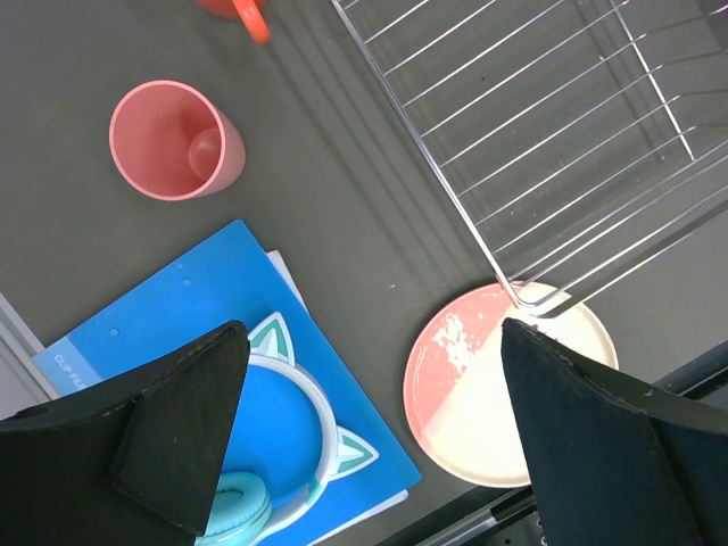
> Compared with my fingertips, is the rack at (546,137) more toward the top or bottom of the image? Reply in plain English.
The rack at (546,137) is nearer the top of the image than the fingertips.
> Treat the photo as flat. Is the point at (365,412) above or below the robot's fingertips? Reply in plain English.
The point at (365,412) appears below the robot's fingertips in the photo.
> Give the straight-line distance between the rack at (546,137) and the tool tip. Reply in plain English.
0.333 meters.
